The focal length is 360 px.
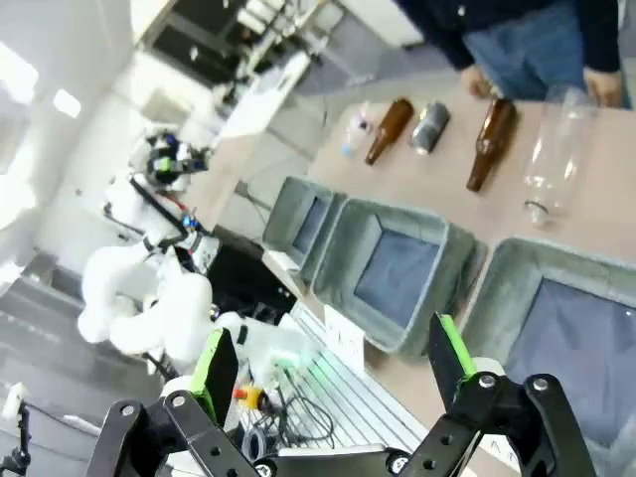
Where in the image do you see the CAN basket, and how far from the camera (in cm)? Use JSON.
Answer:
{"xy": [494, 299], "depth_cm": 44.9}

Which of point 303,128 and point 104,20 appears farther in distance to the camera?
point 104,20

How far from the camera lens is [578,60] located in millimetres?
534

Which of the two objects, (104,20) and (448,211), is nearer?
(448,211)

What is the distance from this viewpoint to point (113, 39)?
12.632 feet

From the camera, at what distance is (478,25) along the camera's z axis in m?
0.640

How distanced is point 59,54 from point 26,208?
7.072ft

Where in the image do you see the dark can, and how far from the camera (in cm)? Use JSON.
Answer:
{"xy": [429, 128], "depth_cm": 72.8}

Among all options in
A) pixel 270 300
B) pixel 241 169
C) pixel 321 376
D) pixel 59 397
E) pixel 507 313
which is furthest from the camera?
pixel 59 397

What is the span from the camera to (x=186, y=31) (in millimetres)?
4245

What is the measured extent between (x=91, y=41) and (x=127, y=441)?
16.697 ft

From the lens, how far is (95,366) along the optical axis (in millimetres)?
3703

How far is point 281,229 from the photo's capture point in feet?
3.429

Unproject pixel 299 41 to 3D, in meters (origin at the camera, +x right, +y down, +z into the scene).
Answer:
(-0.201, -2.174, 3.427)

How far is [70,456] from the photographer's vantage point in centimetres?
243.4

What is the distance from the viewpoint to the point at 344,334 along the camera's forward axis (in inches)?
24.78

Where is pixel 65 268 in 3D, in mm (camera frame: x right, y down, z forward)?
(-4085, 358, 4859)

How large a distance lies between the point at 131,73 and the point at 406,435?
5858mm

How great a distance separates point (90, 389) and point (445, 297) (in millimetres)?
4268
